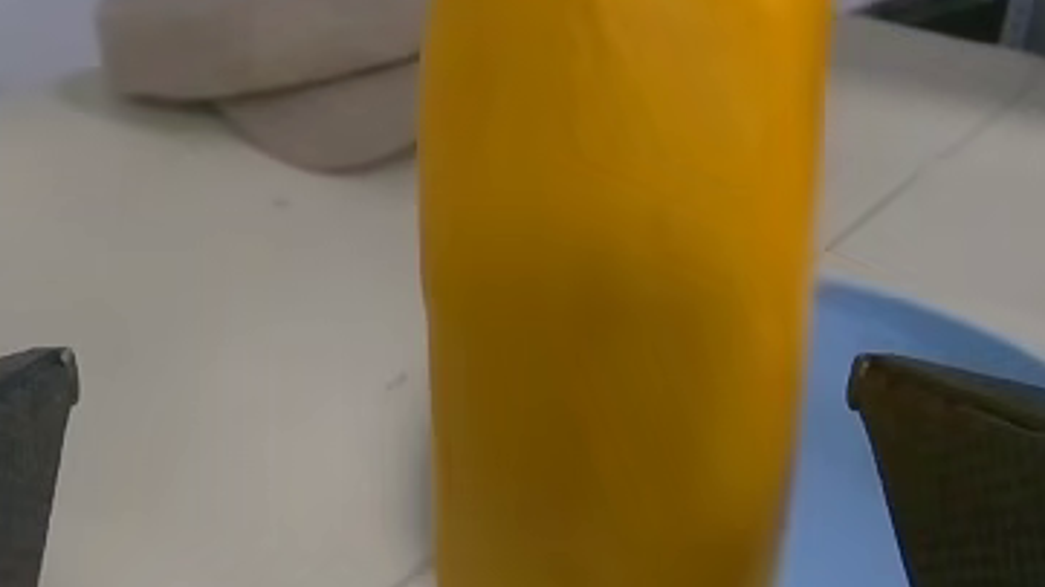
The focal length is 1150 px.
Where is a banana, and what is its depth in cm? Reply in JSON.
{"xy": [635, 183], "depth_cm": 7.7}
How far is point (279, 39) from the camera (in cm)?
52.4
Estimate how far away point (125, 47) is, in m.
0.56
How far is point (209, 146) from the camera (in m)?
0.55
